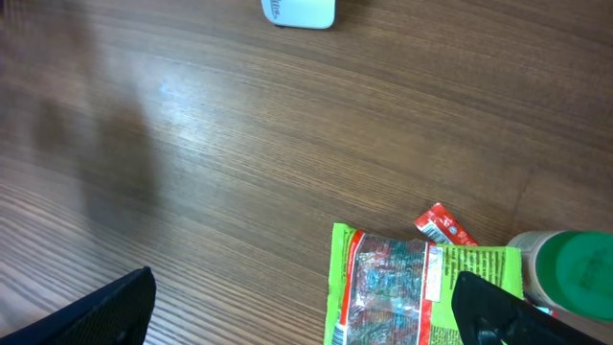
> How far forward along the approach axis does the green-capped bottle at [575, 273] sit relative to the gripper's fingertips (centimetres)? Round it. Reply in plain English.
The approach-axis offset between the TCP and the green-capped bottle at [575, 273] is 11 cm.
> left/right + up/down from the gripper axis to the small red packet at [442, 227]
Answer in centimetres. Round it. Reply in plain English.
The in-plane displacement from the gripper axis to the small red packet at [442, 227] amounts to 14 cm right and 11 cm down.
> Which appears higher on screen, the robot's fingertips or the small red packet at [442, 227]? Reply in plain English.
In the picture, the small red packet at [442, 227] appears higher than the robot's fingertips.
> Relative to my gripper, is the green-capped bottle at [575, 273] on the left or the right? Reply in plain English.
Aligning the TCP with the green-capped bottle at [575, 273] requires a shift to the right.
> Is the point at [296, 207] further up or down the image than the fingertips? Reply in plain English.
The point at [296, 207] is further up in the image.
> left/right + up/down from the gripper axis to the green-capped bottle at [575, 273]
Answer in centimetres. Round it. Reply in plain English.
Aligning the claw with the green-capped bottle at [575, 273] in the tool frame takes 21 cm right and 10 cm down.
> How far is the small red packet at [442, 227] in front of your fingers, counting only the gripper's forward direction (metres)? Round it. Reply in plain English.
Measured along the approach axis, the fingertips are short of the small red packet at [442, 227] by 0.20 m.
